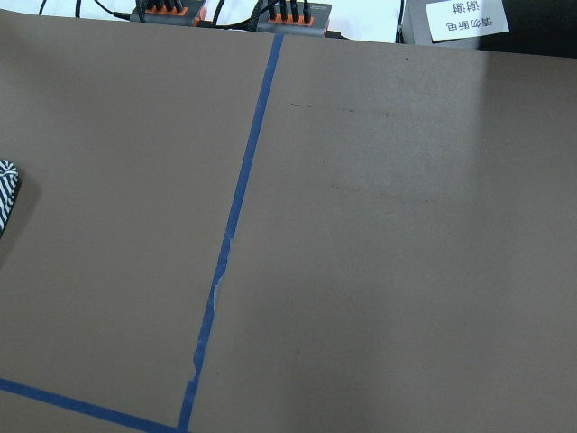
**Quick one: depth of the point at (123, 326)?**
around 39 centimetres

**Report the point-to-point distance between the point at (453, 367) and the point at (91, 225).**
around 36 centimetres

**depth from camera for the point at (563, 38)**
around 42 centimetres

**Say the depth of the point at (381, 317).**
around 36 centimetres

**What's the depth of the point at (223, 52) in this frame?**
around 45 centimetres

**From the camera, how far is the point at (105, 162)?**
around 44 centimetres

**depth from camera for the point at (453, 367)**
around 35 centimetres

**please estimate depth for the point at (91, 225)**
around 42 centimetres

